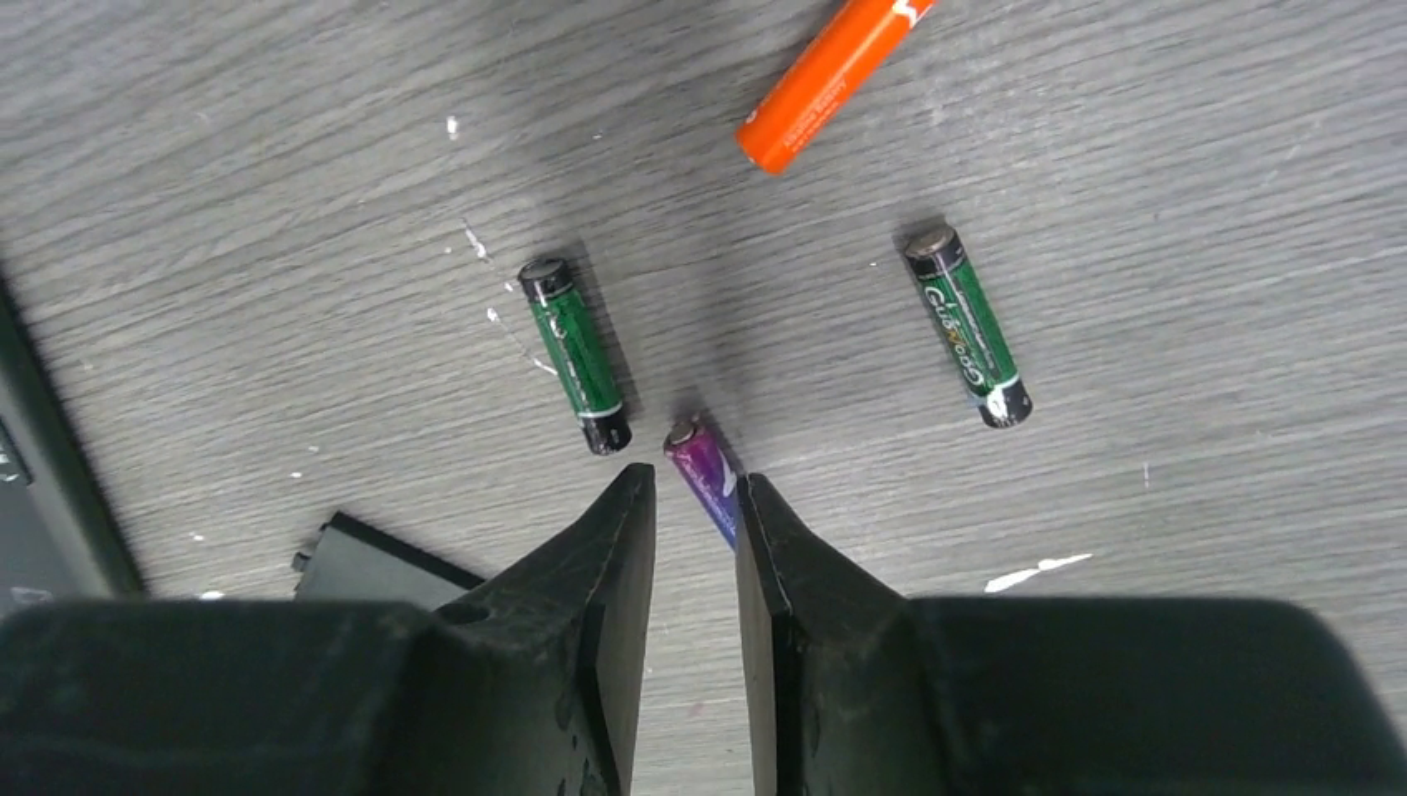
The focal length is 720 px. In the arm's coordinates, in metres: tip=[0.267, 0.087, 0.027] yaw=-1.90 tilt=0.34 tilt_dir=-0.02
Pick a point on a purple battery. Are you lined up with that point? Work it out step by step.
Purple battery: pixel (691, 443)
Where the gripper would land: (696, 464)
Gap right in the image ~ -0.002 m
Gap up in the image ~ 0.005 m
Image right, in the arm's axes = (cos(yaw), sin(yaw)) = (cos(-1.90), sin(-1.90)) = (-0.323, -0.946)
Image up, in the arm's axes = (-sin(yaw), cos(yaw)) = (0.946, -0.323)
Move = gap right * image right + gap up * image up = -0.002 * (-0.323, -0.946) + 0.005 * (0.946, -0.323) = (0.005, 0.000) m
Goal = tip + move = (0.267, 0.087) + (0.005, 0.000) = (0.272, 0.087) m
Distance to move = sqrt(0.005**2 + 0.000**2) = 0.005 m
Lined up (within 0.02 m)? 0.005 < 0.02, so yes
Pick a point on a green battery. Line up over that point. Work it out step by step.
Green battery: pixel (949, 289)
Where the gripper would land: (696, 464)
Gap right in the image ~ 0.046 m
Gap up in the image ~ 0.043 m
Image right, in the arm's axes = (cos(yaw), sin(yaw)) = (cos(-1.90), sin(-1.90)) = (-0.323, -0.946)
Image up, in the arm's axes = (-sin(yaw), cos(yaw)) = (0.946, -0.323)
Move = gap right * image right + gap up * image up = 0.046 * (-0.323, -0.946) + 0.043 * (0.946, -0.323) = (0.026, -0.057) m
Goal = tip + move = (0.267, 0.087) + (0.026, -0.057) = (0.293, 0.030) m
Distance to move = sqrt(0.026**2 + (-0.057)**2) = 0.063 m
Lined up before the move (within 0.02 m)? 0.063 >= 0.02, so no
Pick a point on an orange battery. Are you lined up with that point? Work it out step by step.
Orange battery: pixel (837, 58)
Where the gripper would land: (696, 464)
Gap right in the image ~ 0.022 m
Gap up in the image ~ 0.080 m
Image right, in the arm's axes = (cos(yaw), sin(yaw)) = (cos(-1.90), sin(-1.90)) = (-0.323, -0.946)
Image up, in the arm's axes = (-sin(yaw), cos(yaw)) = (0.946, -0.323)
Move = gap right * image right + gap up * image up = 0.022 * (-0.323, -0.946) + 0.080 * (0.946, -0.323) = (0.069, -0.047) m
Goal = tip + move = (0.267, 0.087) + (0.069, -0.047) = (0.336, 0.040) m
Distance to move = sqrt(0.069**2 + (-0.047)**2) = 0.083 m
Lined up (within 0.02 m)? 0.083 >= 0.02, so no
